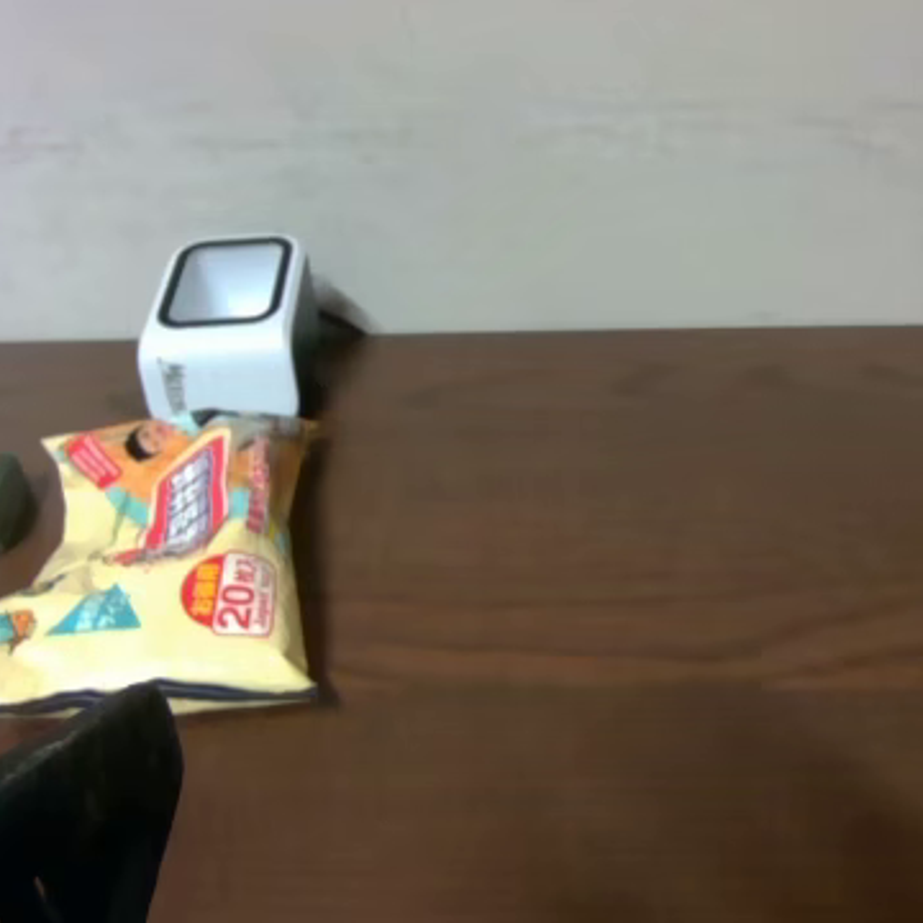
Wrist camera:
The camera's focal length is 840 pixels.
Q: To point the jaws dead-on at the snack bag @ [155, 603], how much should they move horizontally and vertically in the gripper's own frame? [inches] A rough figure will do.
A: Shift 6 inches left and 4 inches down.
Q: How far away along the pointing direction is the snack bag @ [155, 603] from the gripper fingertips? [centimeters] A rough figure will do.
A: About 18 centimeters along the axis.
